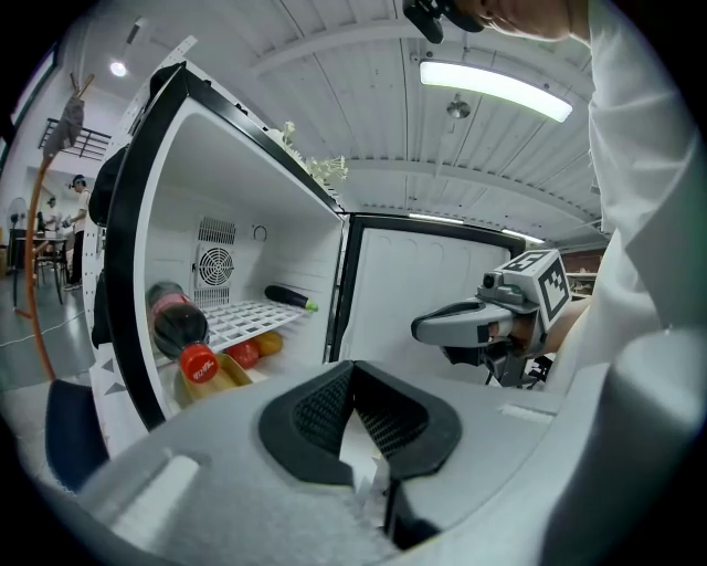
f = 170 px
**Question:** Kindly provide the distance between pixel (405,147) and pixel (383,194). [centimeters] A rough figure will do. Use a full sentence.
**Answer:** Measured in 3D, the distance from pixel (405,147) to pixel (383,194) is 150 centimetres.

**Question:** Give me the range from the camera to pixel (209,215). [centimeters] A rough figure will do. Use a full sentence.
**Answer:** The scene depth at pixel (209,215) is 26 centimetres.

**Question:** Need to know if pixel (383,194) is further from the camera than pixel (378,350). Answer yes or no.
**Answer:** yes

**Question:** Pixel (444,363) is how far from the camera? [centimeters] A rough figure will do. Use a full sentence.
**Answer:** Pixel (444,363) sits 34 centimetres from the camera.

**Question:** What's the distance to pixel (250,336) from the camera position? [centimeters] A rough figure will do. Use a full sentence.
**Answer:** From the viewpoint of this photo, pixel (250,336) is 22 centimetres away.

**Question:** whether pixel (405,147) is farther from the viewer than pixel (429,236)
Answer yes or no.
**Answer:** yes

